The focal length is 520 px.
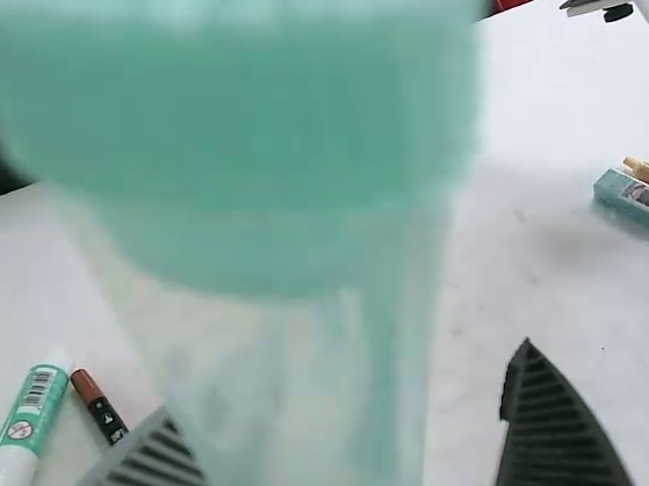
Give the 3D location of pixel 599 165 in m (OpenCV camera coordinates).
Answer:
(0.162, -0.046, 0.315)

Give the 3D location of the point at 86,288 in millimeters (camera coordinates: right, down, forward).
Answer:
(-140, 27, 305)

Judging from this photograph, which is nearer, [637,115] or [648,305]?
[648,305]

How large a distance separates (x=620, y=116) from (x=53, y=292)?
15.18 inches

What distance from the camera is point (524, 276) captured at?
0.887ft

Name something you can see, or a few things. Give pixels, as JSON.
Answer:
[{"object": "pouch", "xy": [285, 201]}]

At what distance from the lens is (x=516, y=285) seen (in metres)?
0.27

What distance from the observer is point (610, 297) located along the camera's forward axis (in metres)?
0.25

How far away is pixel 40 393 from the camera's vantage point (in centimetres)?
26.6

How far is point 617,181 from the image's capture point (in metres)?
0.29

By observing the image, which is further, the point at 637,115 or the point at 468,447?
the point at 637,115

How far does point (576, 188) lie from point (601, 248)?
48 millimetres

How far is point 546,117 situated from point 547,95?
28 mm

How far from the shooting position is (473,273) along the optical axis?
0.916 ft

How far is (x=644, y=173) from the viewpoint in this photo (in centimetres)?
29.5

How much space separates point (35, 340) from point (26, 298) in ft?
0.14

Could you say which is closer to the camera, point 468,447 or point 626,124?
point 468,447

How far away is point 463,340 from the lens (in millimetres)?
251
